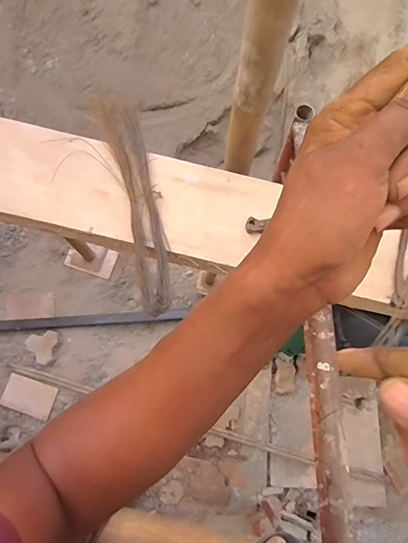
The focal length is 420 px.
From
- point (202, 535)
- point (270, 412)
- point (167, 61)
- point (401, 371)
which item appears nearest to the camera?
point (401, 371)

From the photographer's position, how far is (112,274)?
274.1cm

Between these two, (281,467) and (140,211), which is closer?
(140,211)

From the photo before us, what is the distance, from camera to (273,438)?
2.521m

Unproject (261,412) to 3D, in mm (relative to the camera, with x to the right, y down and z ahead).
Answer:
(355, 865, 2550)

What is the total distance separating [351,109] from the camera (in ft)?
0.714

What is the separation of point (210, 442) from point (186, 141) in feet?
5.957

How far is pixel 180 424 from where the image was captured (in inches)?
10.87

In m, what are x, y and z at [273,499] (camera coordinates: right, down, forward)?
(0.409, 1.335, 2.431)

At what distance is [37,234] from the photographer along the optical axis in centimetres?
276.3

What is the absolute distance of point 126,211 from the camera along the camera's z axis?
771 millimetres

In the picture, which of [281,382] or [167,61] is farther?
[281,382]

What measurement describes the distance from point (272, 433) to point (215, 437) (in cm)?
35.0

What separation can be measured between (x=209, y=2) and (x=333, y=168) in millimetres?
2450

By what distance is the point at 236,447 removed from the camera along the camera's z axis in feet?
8.167

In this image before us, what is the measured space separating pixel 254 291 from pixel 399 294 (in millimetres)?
627

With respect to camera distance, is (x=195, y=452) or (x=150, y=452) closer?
(x=150, y=452)

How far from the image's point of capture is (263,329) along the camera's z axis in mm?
239

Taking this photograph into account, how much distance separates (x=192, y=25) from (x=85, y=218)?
1.879 m

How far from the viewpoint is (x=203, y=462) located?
2.445 metres

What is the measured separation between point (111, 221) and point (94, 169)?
10.7 centimetres

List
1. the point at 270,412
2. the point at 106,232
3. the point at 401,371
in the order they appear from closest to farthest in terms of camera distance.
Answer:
the point at 401,371, the point at 106,232, the point at 270,412

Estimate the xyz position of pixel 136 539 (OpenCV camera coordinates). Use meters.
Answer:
(-0.104, 0.414, 0.641)
